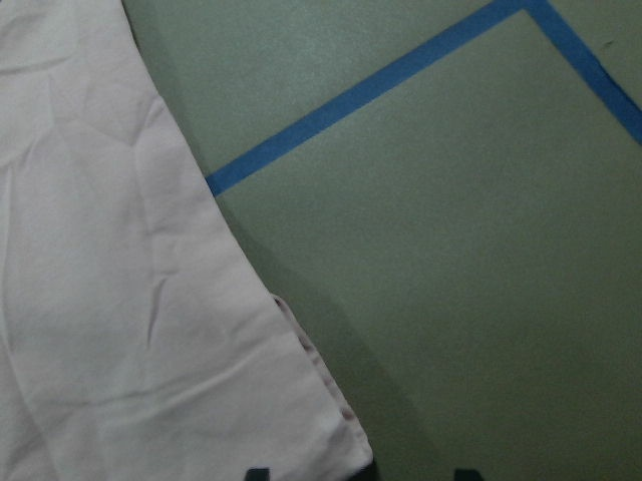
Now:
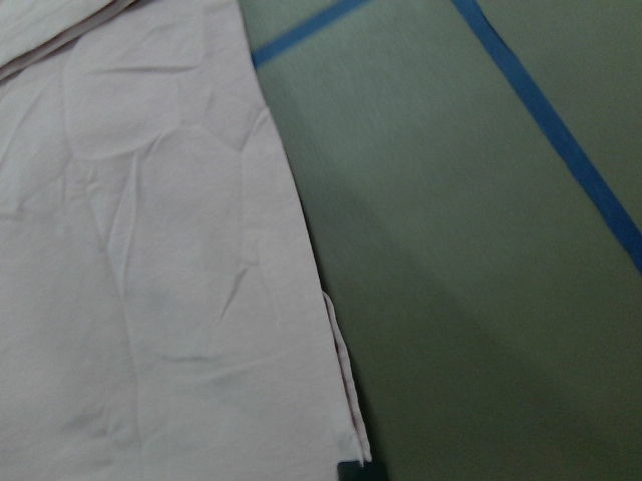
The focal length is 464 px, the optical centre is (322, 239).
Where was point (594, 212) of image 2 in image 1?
out of view
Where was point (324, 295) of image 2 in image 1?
moved
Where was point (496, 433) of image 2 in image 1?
out of view
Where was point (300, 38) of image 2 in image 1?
[365, 100]
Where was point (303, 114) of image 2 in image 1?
[376, 197]
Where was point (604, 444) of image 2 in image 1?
out of view
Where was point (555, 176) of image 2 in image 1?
out of view
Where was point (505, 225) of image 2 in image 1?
out of view
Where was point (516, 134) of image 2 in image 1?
out of view
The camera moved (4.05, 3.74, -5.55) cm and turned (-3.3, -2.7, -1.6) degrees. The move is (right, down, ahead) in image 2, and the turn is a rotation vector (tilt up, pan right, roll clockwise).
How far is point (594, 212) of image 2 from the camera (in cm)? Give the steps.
In image 1: out of view, so can't triangulate
Estimated depth ≈ 20.5 cm
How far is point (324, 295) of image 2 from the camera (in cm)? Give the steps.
In image 1: it moved, so can't triangulate
Estimated depth ≈ 22.1 cm
